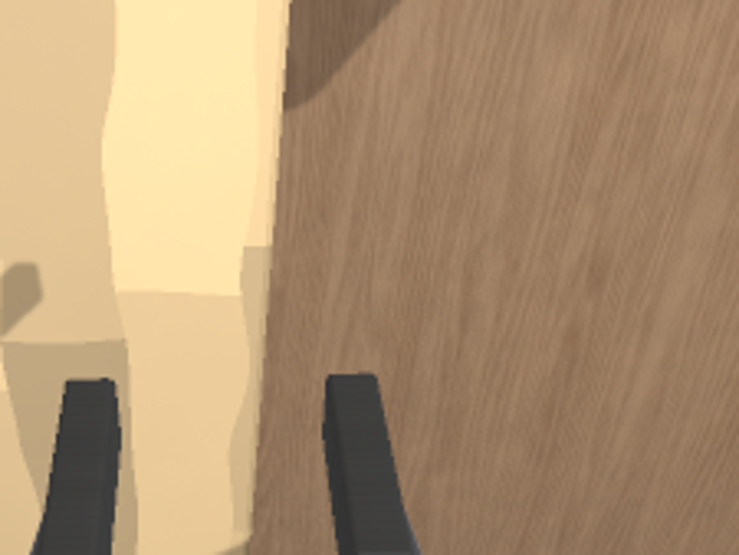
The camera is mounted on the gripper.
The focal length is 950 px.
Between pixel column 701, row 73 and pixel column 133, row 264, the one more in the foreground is pixel column 133, row 264.
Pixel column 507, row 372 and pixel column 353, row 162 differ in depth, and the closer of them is pixel column 353, row 162.
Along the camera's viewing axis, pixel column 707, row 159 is 44 inches out.
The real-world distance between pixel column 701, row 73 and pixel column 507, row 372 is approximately 17 inches.
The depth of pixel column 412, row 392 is 51 inches.
